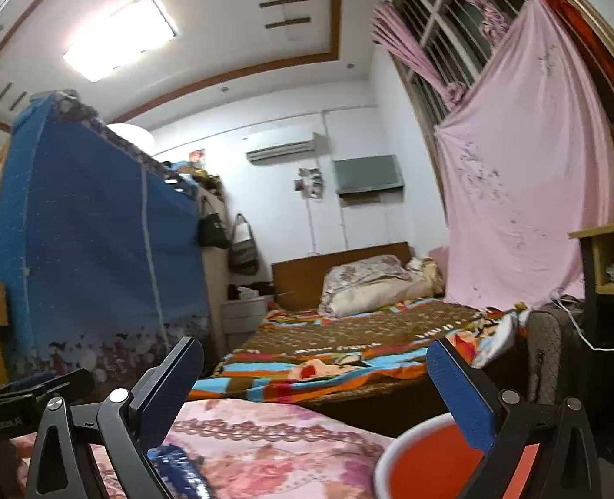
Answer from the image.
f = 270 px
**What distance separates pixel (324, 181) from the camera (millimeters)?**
Pixel (324, 181) sits 2803 millimeters from the camera.

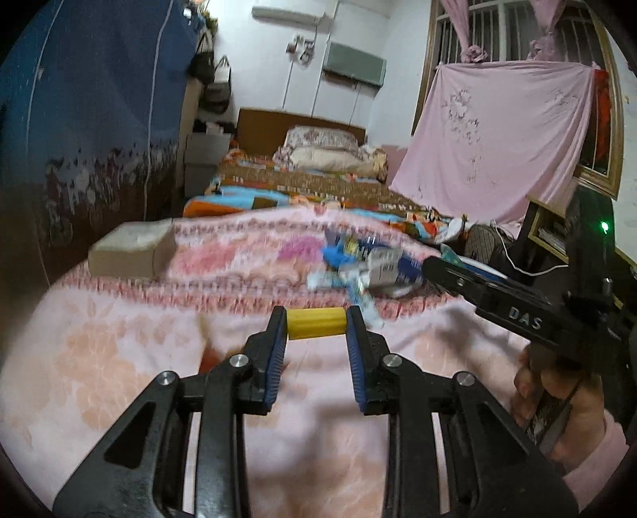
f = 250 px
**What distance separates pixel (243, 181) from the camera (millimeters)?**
Pixel (243, 181) sits 1112 millimeters from the camera.

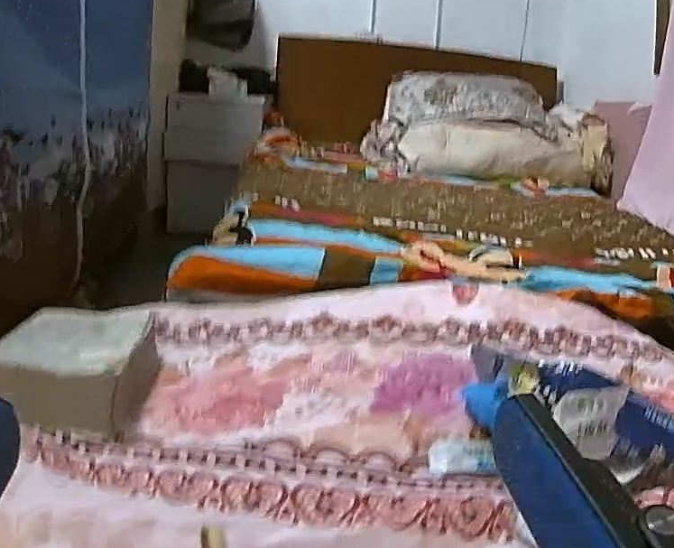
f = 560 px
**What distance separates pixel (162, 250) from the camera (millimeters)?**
Pixel (162, 250) sits 2041 millimeters from the camera.

